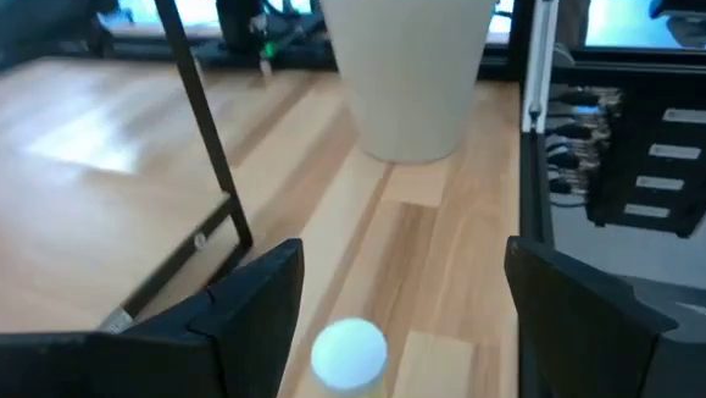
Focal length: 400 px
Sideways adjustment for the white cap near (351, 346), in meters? 0.015 m left
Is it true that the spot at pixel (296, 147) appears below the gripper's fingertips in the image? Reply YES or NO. NO
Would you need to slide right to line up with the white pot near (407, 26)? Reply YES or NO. YES
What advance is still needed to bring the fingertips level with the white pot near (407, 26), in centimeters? approximately 17.3 cm
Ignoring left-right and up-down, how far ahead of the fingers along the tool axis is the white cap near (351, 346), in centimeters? approximately 0.8 cm
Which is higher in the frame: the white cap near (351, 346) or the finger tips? the finger tips
